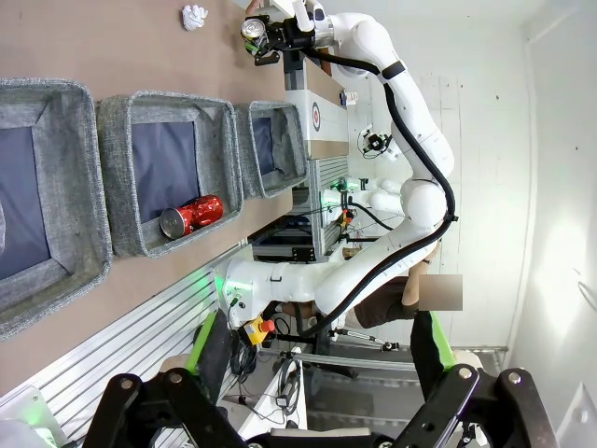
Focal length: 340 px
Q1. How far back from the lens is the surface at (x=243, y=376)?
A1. about 109.9 cm

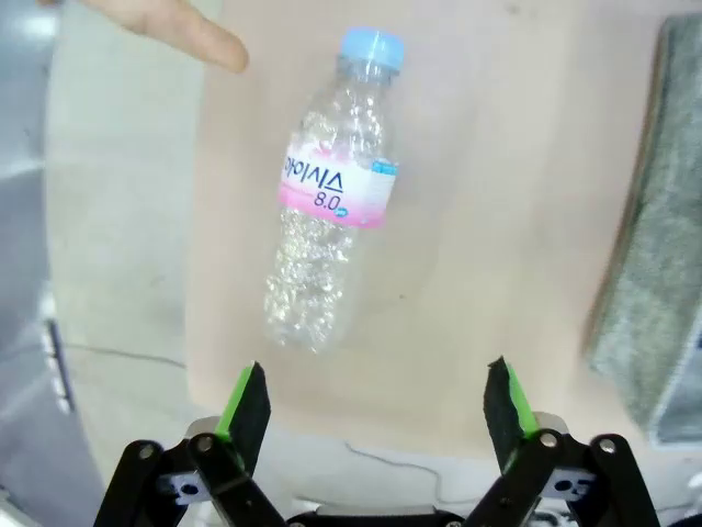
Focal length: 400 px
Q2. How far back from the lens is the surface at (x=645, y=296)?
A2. about 19.1 cm

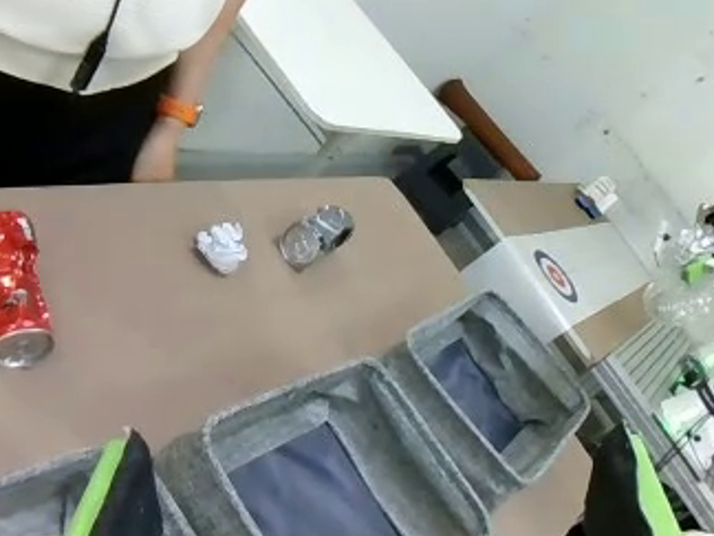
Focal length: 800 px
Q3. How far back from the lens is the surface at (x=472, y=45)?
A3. about 344.5 cm

